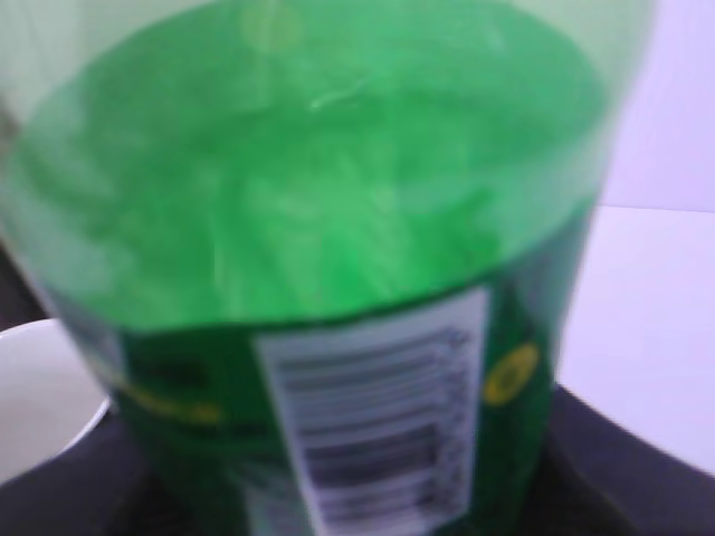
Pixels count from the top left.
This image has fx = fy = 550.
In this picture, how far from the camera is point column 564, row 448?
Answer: Depth: 2.8 inches.
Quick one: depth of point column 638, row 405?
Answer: Roughly 9.3 inches from the viewpoint.
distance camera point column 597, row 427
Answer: Estimated at 3.0 inches.
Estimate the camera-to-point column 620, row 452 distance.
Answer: It's about 2.8 inches away.
